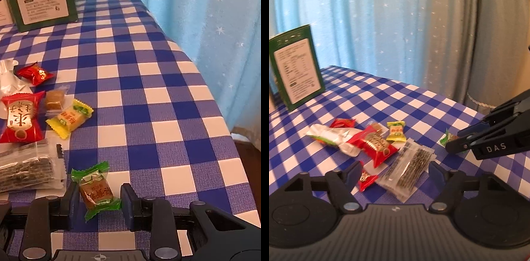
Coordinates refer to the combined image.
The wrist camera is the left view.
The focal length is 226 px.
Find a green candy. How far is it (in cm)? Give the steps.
Location: (94, 191)
Endpoints: (89, 168), (103, 211)
Apparent span = sqrt((103 - 89)**2 + (211 - 168)**2) = 45 px
Actual span ~ 3.0 cm
Distance = focal length * actual span / apparent span = 226 * 3.0 / 45 = 15.1 cm
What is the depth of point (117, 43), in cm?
32.8
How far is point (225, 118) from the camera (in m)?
0.878
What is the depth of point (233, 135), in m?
1.061
